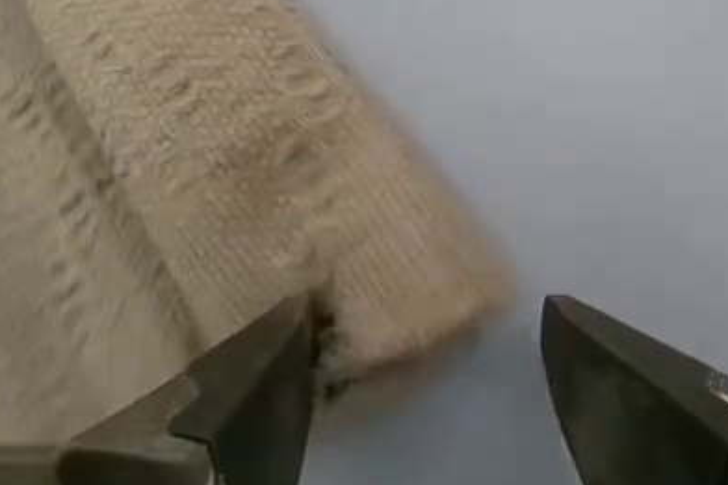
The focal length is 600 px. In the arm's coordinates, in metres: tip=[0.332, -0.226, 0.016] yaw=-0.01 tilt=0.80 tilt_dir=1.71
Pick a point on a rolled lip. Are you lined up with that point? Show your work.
Rolled lip: pixel (387, 283)
Spot straight below the gripper: (428, 325)
Error right in the image ≈ -0.007 m
Error up in the image ≈ 0.007 m
Image right, in the arm's axes = (cos(yaw), sin(yaw)) = (cos(-0.01), sin(-0.01)) = (1.000, -0.010)
Image up, in the arm's axes = (-sin(yaw), cos(yaw)) = (0.010, 1.000)
Move = error right × image right + error up × image up = -0.007 × (1.000, -0.010) + 0.007 × (0.010, 1.000) = (-0.007, 0.007) m
Goal = tip + move = (0.332, -0.226) + (-0.007, 0.007) = (0.325, -0.219) m
Length of the move = √((-0.007)² + 0.007²) = 0.010 m
Lined up (within 0.02 m)? 0.010 < 0.02, so yes
